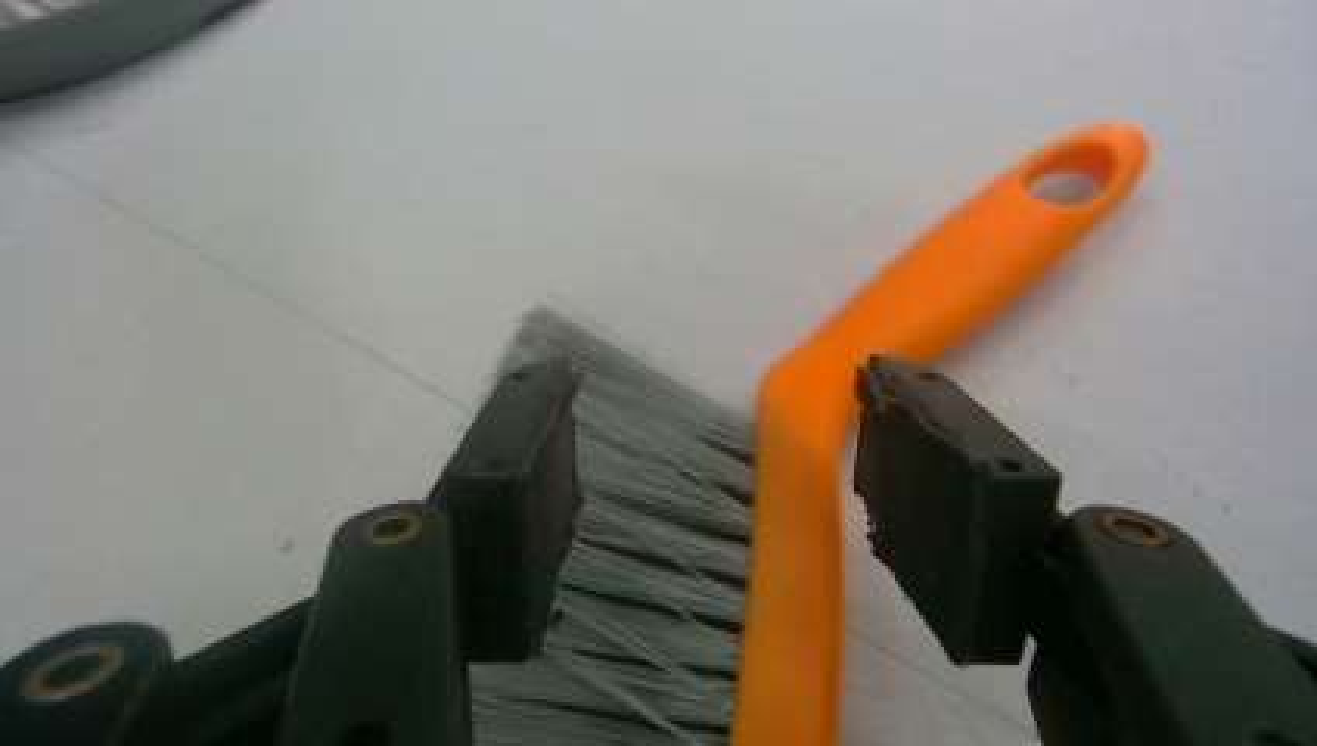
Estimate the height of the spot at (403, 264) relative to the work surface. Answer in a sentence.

Its height is 0.0 inches.

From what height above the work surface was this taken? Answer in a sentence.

The camera is at 5.4 inches.

